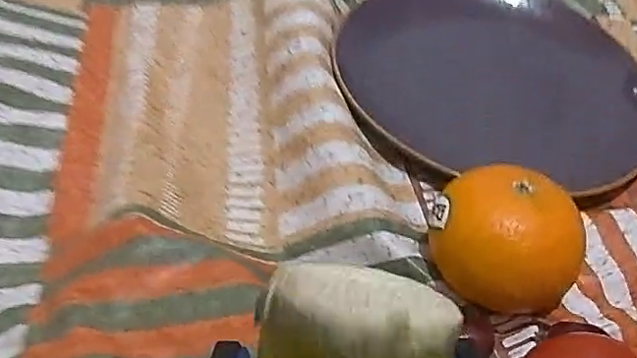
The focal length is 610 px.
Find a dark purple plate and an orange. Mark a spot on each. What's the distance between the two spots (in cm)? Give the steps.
Dark purple plate: at (476, 72), depth ≈ 33.8 cm
Orange: at (508, 236), depth ≈ 21.5 cm
Offset in the image plane ≈ 8.9 cm
Depth offset = 33.8 − 21.5 = 12.3 cm
Total distance = √(offset in the image plane² + depth offset²) = √(8.9² + 12.3²) = 15.2 cm
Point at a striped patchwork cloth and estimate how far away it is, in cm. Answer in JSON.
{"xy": [61, 174], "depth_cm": 26.2}
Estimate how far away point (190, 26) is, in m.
0.357
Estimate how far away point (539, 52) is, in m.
0.361
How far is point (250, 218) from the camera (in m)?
0.269
